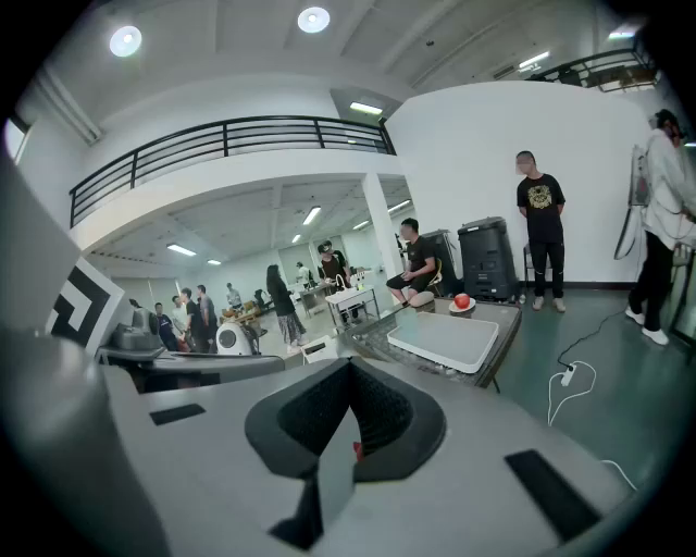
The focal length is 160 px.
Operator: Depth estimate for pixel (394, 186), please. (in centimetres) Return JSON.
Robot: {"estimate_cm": 411.5}
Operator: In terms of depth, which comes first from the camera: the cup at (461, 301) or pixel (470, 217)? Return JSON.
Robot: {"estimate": "cup at (461, 301)"}
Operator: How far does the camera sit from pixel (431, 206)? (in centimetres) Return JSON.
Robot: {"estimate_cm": 267.2}
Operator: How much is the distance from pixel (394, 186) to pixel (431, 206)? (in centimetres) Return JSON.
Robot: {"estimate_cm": 190.5}
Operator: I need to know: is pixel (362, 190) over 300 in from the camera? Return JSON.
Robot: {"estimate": false}
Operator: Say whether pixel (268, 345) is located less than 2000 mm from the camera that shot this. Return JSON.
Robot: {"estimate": false}
